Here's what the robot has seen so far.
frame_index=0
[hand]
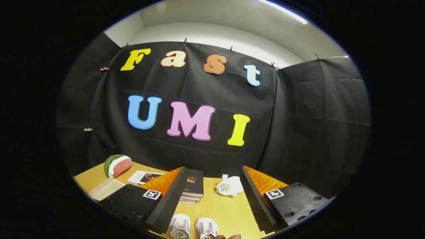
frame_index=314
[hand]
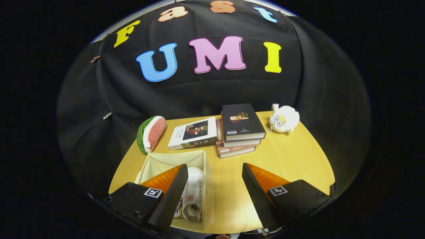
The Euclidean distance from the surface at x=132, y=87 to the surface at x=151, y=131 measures 49.6cm.
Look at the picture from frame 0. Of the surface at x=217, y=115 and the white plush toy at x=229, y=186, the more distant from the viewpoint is the surface at x=217, y=115.
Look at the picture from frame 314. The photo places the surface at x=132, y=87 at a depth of 62.6cm.
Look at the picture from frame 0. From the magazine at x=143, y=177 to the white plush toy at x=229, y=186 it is 51.8cm.
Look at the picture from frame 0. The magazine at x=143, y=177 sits 47.4cm from the camera.
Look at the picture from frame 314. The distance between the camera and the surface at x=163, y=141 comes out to 60.1cm.
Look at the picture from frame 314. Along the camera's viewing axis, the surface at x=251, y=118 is 48.6cm out.
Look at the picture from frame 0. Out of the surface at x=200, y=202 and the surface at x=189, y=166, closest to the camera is the surface at x=200, y=202.
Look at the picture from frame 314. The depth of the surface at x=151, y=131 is 54.1cm.
